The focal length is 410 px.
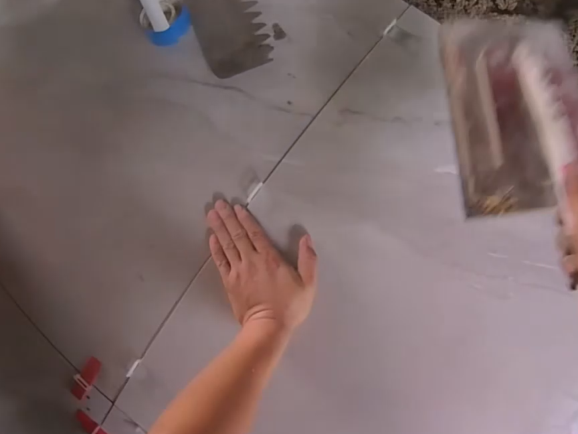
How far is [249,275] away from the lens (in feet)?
1.63

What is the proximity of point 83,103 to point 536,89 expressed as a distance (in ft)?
2.04

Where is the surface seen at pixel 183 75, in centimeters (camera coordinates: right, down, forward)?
(-15.9, -20.4, 56.8)

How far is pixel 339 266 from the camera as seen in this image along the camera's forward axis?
0.53 metres

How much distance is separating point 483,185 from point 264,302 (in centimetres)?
28.0

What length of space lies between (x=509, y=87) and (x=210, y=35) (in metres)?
0.43

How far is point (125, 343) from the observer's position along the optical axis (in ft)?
1.72

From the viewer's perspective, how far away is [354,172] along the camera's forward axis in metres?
0.54

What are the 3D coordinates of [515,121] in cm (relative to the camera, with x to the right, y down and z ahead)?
(22.1, -9.4, 35.5)

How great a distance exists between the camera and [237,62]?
56.0cm

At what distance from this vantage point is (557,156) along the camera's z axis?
32.2cm

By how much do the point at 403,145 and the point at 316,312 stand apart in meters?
0.25

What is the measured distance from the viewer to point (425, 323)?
510 millimetres

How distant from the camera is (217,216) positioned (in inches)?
20.93

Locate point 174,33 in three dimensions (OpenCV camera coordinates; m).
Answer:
(-0.182, -0.274, 0.568)

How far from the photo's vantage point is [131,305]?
53.2cm
